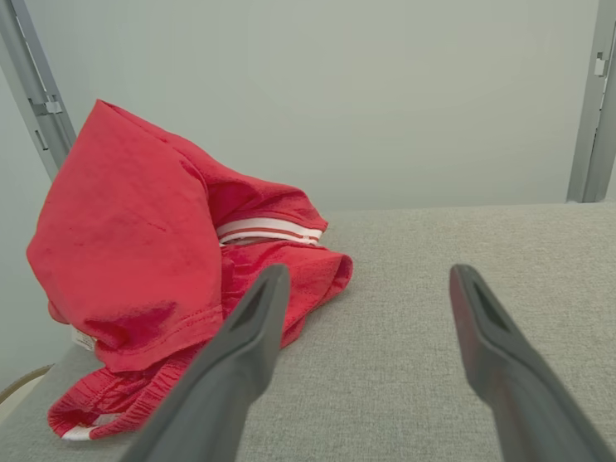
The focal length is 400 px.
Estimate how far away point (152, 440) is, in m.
0.060
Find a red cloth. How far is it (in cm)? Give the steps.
Location: (143, 273)
Endpoints: (108, 435), (229, 169)
Apparent size = √((229 − 108)² + (435 − 169)²) = 292 px
Physical size ≈ 19.9 cm
Depth = focal length × physical size / apparent size = 400 × 19.9 / 292 = 27.3 cm
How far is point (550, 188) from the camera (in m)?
0.763
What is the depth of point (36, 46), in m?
0.691
